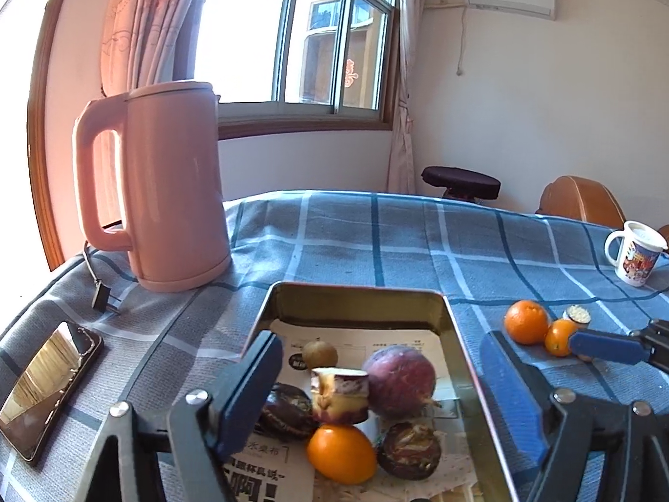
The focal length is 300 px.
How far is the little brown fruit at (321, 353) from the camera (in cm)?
22.5
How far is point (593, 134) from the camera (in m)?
1.85
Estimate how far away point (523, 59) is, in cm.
188.3
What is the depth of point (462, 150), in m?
2.42
